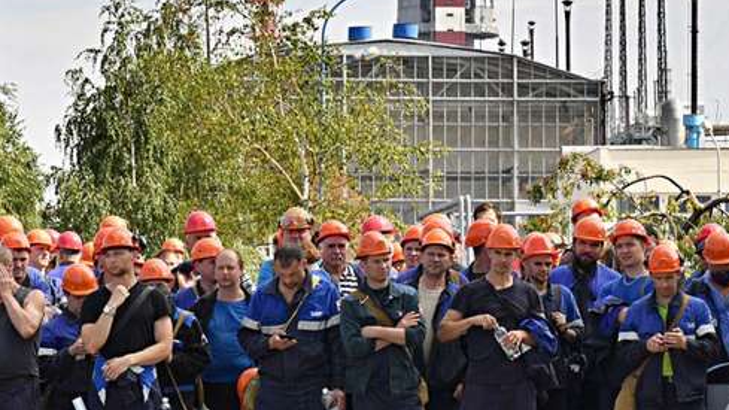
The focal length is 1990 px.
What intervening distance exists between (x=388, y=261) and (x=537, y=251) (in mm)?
1042

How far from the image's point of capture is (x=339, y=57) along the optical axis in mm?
35795

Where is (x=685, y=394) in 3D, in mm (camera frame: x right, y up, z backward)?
(2082, -1230, -12849)

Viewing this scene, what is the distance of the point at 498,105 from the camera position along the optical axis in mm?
78893

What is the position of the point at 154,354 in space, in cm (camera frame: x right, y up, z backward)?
(-129, -92, -1228)

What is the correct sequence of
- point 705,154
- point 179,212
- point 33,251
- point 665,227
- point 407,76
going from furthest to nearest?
1. point 407,76
2. point 705,154
3. point 179,212
4. point 665,227
5. point 33,251

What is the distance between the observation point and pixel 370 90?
3668 cm

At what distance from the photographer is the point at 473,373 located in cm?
1295

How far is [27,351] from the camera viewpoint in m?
12.5

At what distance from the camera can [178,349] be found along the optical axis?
12862 millimetres

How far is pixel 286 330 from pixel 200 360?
63cm

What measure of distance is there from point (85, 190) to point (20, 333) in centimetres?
3316

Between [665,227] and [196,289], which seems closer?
[196,289]

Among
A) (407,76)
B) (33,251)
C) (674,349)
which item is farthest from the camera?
(407,76)

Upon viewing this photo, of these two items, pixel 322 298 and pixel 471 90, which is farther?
pixel 471 90

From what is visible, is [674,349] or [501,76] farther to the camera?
[501,76]

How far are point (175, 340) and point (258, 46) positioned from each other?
74.9 ft

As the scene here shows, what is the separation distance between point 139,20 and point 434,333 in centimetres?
3134

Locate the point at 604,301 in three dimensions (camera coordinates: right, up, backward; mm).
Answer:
(1619, -654, -13372)

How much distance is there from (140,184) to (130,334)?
33.9 meters

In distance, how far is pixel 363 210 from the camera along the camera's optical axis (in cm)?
3508

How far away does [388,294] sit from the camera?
42.3 feet

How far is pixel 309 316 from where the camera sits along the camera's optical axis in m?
12.8
